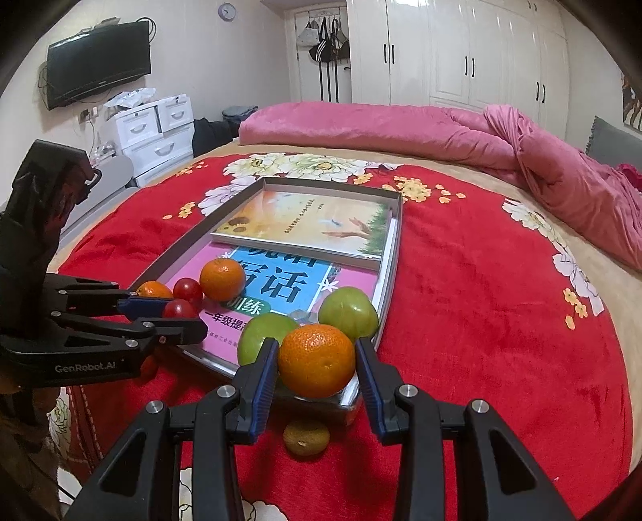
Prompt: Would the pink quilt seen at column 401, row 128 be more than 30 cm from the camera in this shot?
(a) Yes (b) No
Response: a

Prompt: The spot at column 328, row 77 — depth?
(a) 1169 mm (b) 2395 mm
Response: b

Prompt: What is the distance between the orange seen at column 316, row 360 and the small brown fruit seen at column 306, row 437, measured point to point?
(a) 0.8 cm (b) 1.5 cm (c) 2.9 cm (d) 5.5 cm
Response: d

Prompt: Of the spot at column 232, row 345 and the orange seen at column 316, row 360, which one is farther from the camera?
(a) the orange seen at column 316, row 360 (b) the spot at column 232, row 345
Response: b

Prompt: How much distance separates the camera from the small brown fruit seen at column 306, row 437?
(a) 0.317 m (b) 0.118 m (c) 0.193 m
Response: b

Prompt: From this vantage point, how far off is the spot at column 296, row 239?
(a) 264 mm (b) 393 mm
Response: a

